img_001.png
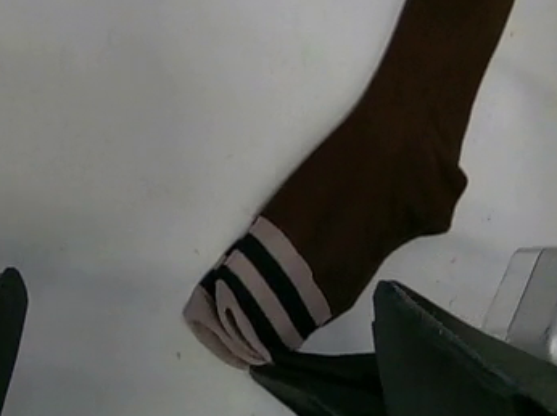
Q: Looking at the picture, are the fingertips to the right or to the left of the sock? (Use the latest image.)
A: left
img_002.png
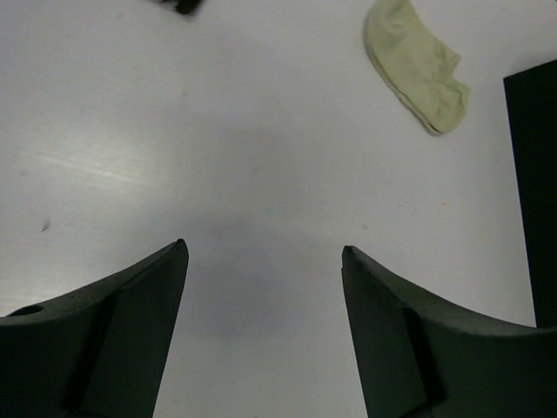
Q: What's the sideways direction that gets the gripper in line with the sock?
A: right
